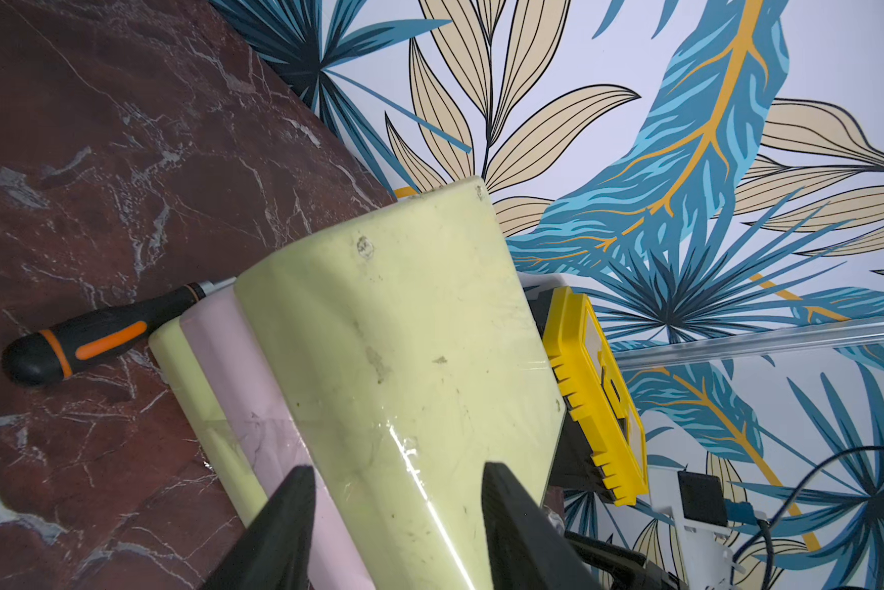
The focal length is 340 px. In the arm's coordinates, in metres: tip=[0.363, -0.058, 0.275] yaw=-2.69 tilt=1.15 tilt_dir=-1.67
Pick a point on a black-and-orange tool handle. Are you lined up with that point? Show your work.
Black-and-orange tool handle: pixel (86, 343)
Spot straight below the gripper: (133, 460)
Offset right in the picture ≈ -0.051 m
Offset up in the picture ≈ 0.066 m
Picture right, in the arm's axes = (cos(yaw), sin(yaw)) = (cos(-2.69), sin(-2.69)) = (-0.900, -0.436)
Picture up, in the arm's axes = (-sin(yaw), cos(yaw)) = (0.436, -0.900)
Move = offset right · picture right + offset up · picture up = -0.051 · (-0.900, -0.436) + 0.066 · (0.436, -0.900) = (0.075, -0.037) m
Target = tip + move = (0.363, -0.058) + (0.075, -0.037) = (0.438, -0.095) m
Length of the move = √(0.075² + (-0.037)²) = 0.084 m
Lined up (within 0.02 m)? 0.084 ≥ 0.02, so no
